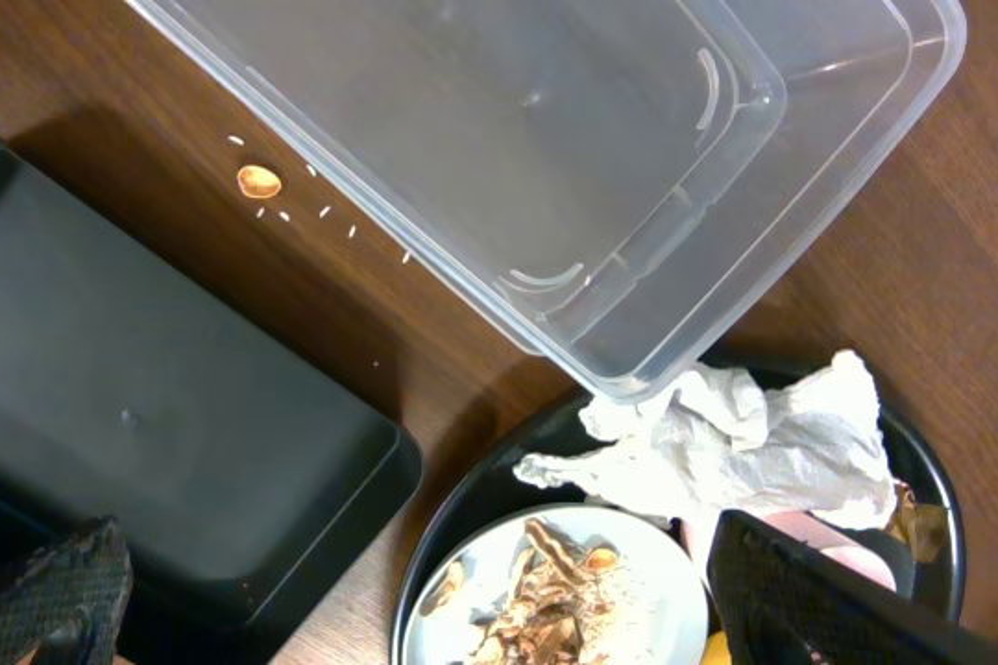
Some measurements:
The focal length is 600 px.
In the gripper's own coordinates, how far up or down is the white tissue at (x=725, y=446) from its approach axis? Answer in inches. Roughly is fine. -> 5 down
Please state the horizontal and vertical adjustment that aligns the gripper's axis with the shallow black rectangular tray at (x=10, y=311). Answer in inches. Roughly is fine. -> 8 to the left, then 2 down
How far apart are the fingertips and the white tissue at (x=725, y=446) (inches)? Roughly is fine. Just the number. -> 11
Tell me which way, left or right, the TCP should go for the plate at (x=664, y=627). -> right
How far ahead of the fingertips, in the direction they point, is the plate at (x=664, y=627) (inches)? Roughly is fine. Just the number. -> 7
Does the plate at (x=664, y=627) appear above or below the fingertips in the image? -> below
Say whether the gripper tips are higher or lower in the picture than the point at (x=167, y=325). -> lower
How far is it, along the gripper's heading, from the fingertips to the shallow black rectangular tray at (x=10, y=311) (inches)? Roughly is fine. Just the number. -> 8
